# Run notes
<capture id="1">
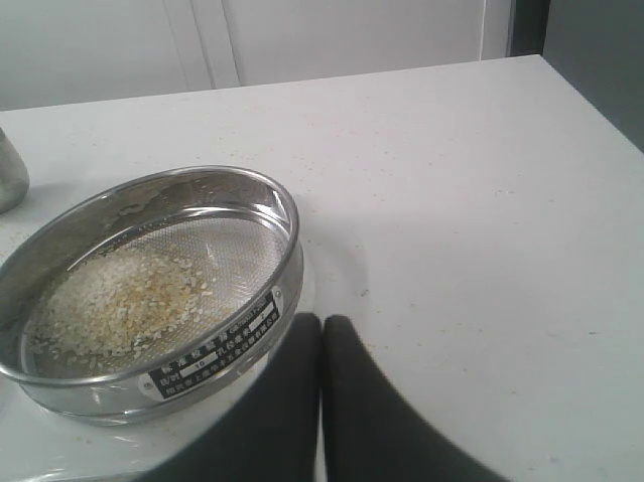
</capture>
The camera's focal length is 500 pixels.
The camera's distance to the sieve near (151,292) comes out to 34.6 cm.
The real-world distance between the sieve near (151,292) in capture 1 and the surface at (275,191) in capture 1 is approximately 11.2 cm.
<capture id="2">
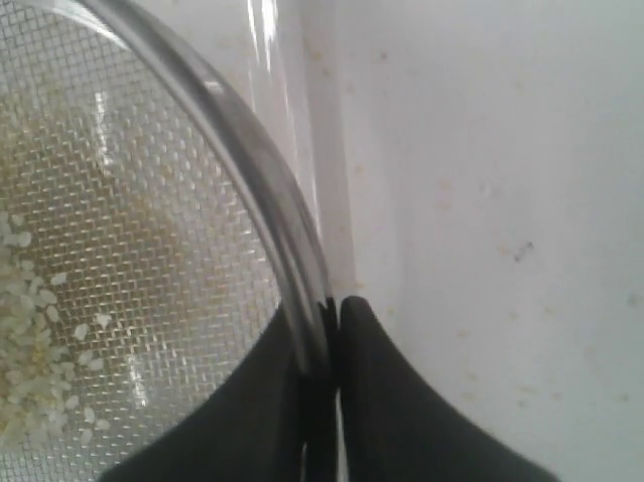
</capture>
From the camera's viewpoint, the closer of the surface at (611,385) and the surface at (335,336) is the surface at (335,336).
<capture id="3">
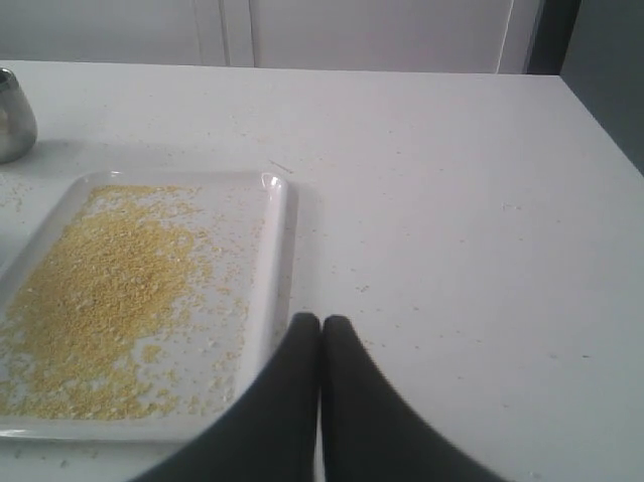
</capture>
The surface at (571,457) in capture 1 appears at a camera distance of 25.2 cm.
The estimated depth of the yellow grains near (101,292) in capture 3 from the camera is 35.1 cm.
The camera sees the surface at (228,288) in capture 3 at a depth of 35.7 cm.
